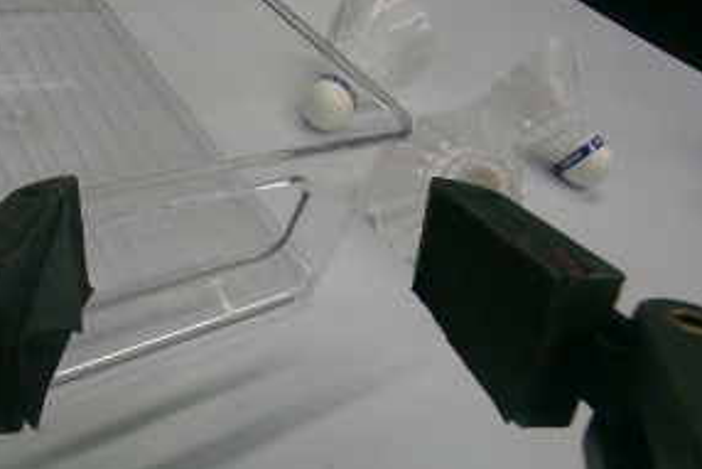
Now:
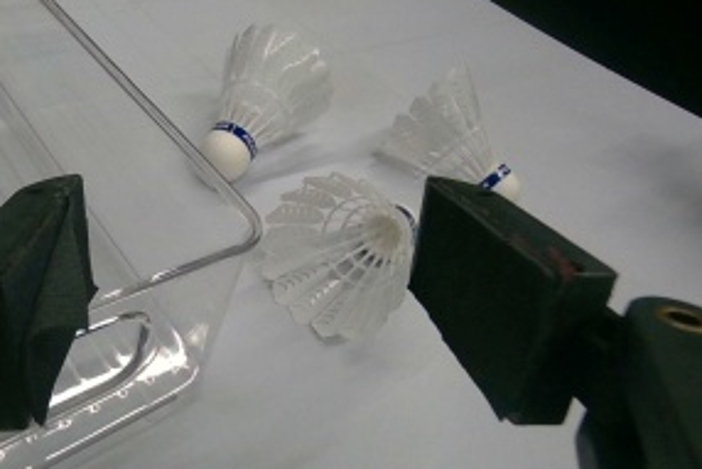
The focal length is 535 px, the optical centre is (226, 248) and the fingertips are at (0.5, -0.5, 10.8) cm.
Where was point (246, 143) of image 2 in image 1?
[350, 95]
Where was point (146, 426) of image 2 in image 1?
[263, 322]
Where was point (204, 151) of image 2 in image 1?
[311, 97]
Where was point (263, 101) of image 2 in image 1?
[370, 55]
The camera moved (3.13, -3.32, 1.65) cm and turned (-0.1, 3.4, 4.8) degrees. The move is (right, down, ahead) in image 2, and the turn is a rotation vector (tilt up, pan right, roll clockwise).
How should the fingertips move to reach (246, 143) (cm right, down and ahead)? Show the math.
Same point in image 1: (350, 95)
Lens distortion: small
With the camera's turn undone = (350, 95) rotated by (0.1, -3.4, -4.8) degrees = (304, 87)
Parallax in x = 304 - 246 = 58 px
Pixels from centre = 304 - 226 = 78 px
Depth = (focal length * move right - pixels from centre * move ahead) / parallax = (535 * 3.13 - 78 * 1.65) / 58 = (1674.55 - 128.7) / 58 = 1545.85 / 58 = 26.7 cm
Right of the camera = (x - centre x) * depth / focal length = (246 - 226) * 26.7 / 535 = 1.0 cm
Down from the camera = (y - centre y) * depth / focal length = (143 - 248) * 26.7 / 535 = -5.2 cm
From the fingertips = (right, down, depth) - fingertips = (1.0, -5.2, 26.7) - (0.5, -0.5, 10.8) = (0.5, -4.7, 15.9) cm
Would the fingertips close on that exact spot? no
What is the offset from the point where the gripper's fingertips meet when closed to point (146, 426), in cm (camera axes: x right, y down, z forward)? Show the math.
Same point in image 1: (263, 322)
Lens distortion: small
With the camera's turn undone = (263, 322) rotated by (0.1, -3.4, -4.8) degrees = (237, 319)
Parallax in y = 319 - 426 = -107 px
Pixels from centre = 319 - 248 = 71 px
Depth = (focal length * move down - pixels from centre * move ahead) / parallax = (535 * (-3.32) - 71 * 1.65) / (-107) = (-1776.2 - 117.15) / (-107) = -1893.35 / (-107) = 17.7 cm
Right of the camera = (x - centre x) * depth / focal length = (146 - 226) * 17.7 / 535 = -2.6 cm
Down from the camera = (y - centre y) * depth / focal length = (426 - 248) * 17.7 / 535 = 5.9 cm
From the fingertips = (right, down, depth) - fingertips = (-2.6, 5.9, 17.7) - (0.5, -0.5, 10.8) = (-3.1, 6.4, 6.9) cm
Would the fingertips close on that exact spot? no
